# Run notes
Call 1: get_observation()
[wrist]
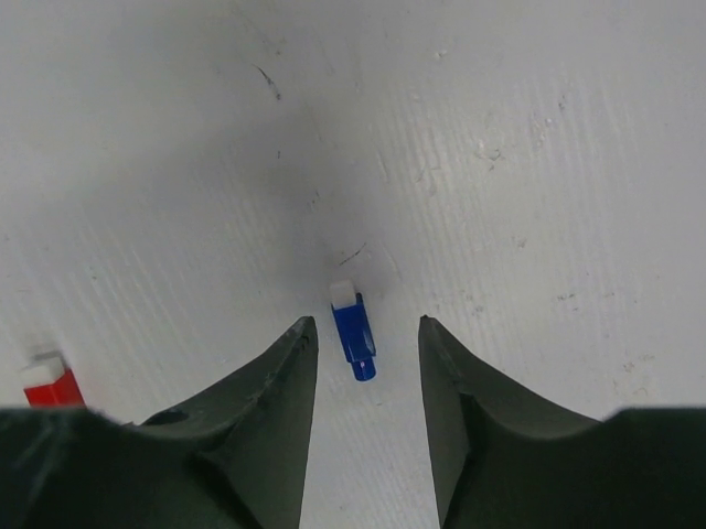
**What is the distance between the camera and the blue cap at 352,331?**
The distance between the lens and the blue cap at 352,331 is 0.185 metres.

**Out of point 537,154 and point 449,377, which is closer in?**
From the camera's viewpoint, the closer of point 537,154 and point 449,377 is point 449,377.

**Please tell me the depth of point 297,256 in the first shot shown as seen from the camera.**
The photo places point 297,256 in the first shot shown at a depth of 0.184 metres.

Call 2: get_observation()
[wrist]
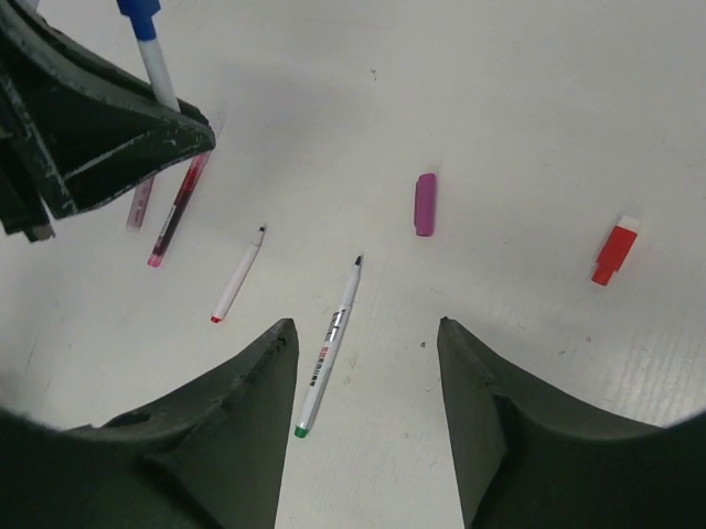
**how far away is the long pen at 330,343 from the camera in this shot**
Relative to the camera, the long pen at 330,343 sits at a depth of 0.340 metres.

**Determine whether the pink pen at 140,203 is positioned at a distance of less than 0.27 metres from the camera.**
no

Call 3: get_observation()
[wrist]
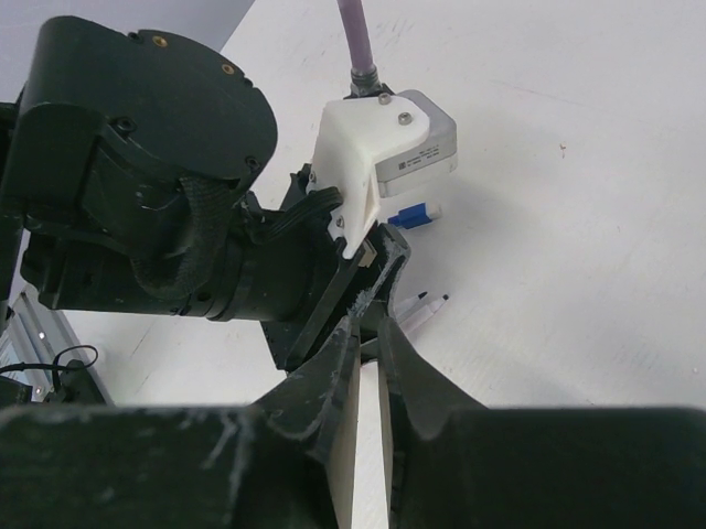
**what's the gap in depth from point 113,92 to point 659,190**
Subtracting the depth of point 113,92 from that of point 659,190 gives 0.153 metres.

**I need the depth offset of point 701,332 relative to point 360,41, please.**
The front-to-back separation from point 360,41 back to point 701,332 is 0.043 metres.

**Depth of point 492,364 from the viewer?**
The camera sees point 492,364 at a depth of 0.306 metres.

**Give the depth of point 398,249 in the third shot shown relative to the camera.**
The camera is separated from point 398,249 in the third shot shown by 0.230 metres.

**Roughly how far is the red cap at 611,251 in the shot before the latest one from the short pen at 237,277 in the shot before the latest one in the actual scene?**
The red cap at 611,251 in the shot before the latest one and the short pen at 237,277 in the shot before the latest one sit about 0.271 metres from each other.

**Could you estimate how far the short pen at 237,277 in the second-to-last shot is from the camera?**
The short pen at 237,277 in the second-to-last shot sits 0.388 metres from the camera.

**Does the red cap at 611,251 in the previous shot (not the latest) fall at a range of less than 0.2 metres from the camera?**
no

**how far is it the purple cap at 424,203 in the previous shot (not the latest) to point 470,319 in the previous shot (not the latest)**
The segment joining the purple cap at 424,203 in the previous shot (not the latest) and point 470,319 in the previous shot (not the latest) has a length of 0.083 metres.

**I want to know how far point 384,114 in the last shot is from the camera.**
Relative to the camera, point 384,114 in the last shot sits at a depth of 0.205 metres.

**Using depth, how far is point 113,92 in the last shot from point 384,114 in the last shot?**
Measured point to point, point 113,92 in the last shot and point 384,114 in the last shot are 0.109 metres apart.

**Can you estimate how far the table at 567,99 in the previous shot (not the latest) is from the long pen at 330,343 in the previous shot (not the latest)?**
Between the long pen at 330,343 in the previous shot (not the latest) and the table at 567,99 in the previous shot (not the latest), the distance is 0.225 metres.

